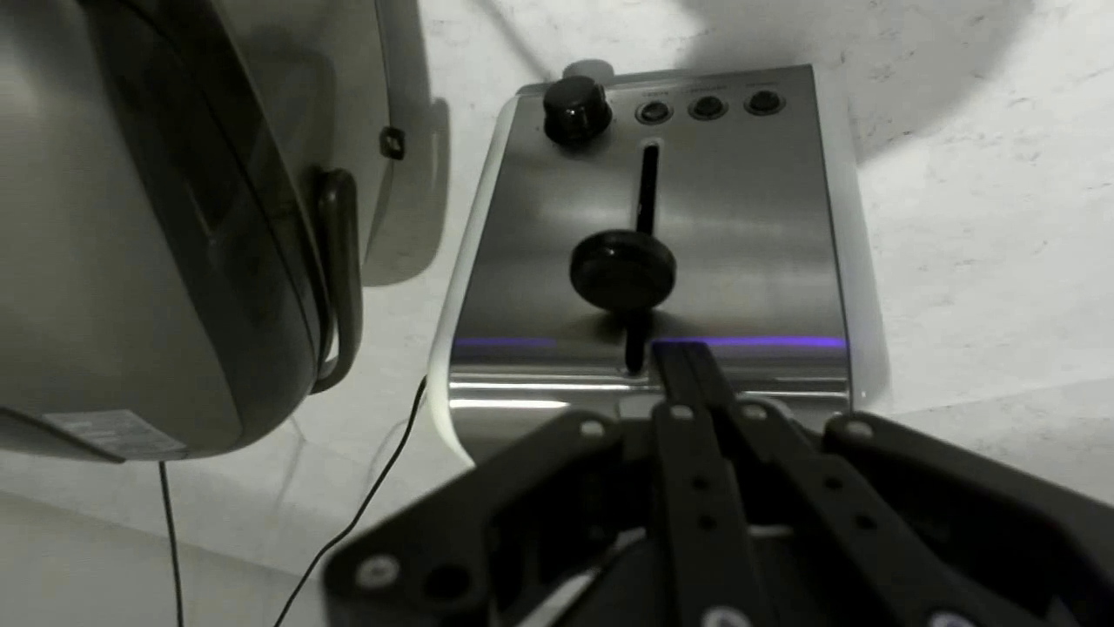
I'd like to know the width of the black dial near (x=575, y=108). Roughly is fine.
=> 3 centimeters
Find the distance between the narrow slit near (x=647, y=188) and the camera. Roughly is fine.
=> 25 centimeters
